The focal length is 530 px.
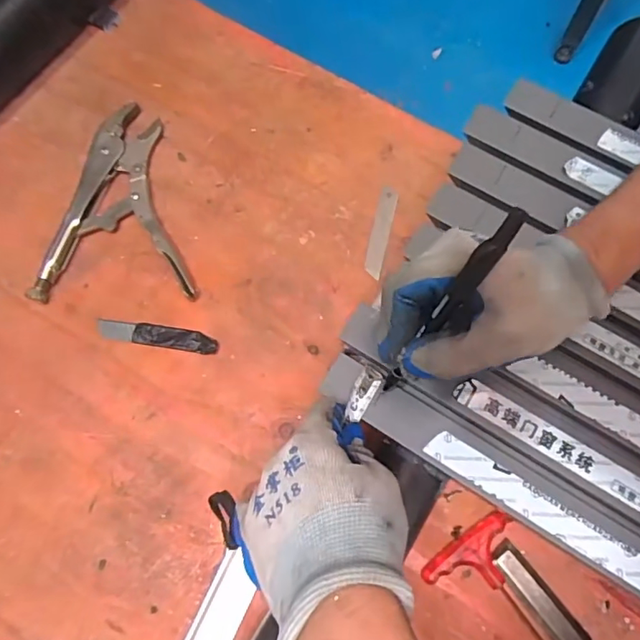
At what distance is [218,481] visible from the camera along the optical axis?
0.446 m

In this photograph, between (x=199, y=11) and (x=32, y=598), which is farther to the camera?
(x=199, y=11)

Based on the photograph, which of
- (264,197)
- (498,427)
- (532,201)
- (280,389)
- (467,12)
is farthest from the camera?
(467,12)

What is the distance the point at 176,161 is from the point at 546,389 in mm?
406

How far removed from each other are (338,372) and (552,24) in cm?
157.5

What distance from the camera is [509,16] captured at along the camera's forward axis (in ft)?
5.075

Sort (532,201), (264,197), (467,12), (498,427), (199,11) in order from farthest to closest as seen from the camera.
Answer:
1. (467,12)
2. (199,11)
3. (264,197)
4. (532,201)
5. (498,427)

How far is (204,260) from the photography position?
0.505 m

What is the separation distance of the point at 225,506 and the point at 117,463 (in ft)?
0.447

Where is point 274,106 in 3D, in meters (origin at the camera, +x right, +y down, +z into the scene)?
(-0.048, -0.227, 0.564)

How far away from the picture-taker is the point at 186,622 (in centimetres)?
41.7

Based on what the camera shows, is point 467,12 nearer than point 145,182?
No

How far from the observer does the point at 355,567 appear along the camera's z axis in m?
0.244

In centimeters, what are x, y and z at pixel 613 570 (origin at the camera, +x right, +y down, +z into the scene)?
(18.9, 16.1, 34.1)

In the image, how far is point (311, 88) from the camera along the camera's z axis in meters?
0.569

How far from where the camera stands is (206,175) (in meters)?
0.531

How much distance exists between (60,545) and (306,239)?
1.115ft

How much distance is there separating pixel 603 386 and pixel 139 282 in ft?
1.315

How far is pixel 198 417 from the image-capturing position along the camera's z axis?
46.3cm

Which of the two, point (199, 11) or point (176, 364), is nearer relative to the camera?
point (176, 364)

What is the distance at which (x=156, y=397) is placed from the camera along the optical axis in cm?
46.8

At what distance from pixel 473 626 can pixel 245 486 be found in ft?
0.685

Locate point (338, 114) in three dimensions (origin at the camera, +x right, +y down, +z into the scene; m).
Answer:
(0.019, -0.217, 0.560)
